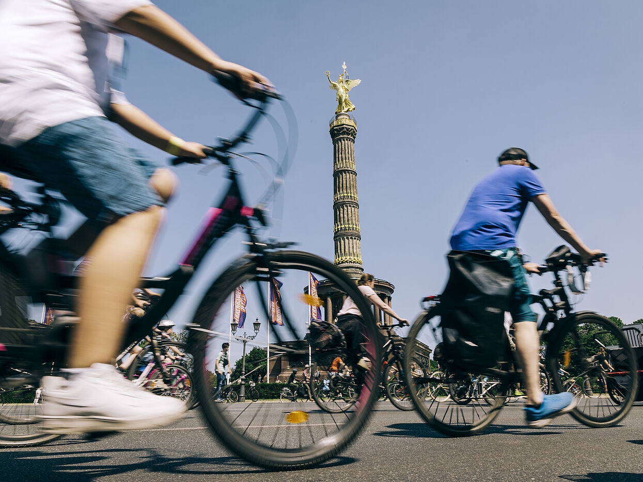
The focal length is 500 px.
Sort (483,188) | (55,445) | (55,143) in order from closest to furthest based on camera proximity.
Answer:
(55,143)
(55,445)
(483,188)

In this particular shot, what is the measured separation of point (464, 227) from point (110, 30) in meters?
2.16

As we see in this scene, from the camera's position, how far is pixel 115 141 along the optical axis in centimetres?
144

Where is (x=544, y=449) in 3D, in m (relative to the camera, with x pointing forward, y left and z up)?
(2.36, -1.04, -0.97)

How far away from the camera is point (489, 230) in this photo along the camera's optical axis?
2.90 m

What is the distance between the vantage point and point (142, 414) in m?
1.36

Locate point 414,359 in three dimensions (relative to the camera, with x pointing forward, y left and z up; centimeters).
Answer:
(310, -57, -73)

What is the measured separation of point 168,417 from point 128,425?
0.35 feet

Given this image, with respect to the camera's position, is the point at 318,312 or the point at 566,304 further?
the point at 566,304

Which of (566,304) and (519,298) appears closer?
(519,298)

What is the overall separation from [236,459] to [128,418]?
99 centimetres

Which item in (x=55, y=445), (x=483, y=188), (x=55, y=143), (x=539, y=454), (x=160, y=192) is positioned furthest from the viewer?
(x=483, y=188)

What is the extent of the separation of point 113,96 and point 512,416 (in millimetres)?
4545

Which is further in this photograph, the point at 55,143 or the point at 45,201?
the point at 45,201

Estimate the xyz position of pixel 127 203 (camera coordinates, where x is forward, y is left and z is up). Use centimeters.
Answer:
(145, 56, 11)

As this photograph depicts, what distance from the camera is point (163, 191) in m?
1.70

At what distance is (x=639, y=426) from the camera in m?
3.59

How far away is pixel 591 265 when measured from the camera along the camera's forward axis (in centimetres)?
337

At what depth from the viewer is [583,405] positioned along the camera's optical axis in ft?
11.0

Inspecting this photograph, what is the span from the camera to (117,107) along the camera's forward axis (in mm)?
1859

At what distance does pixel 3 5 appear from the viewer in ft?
4.64

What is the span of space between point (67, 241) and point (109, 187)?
0.39m

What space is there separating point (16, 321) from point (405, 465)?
1468mm
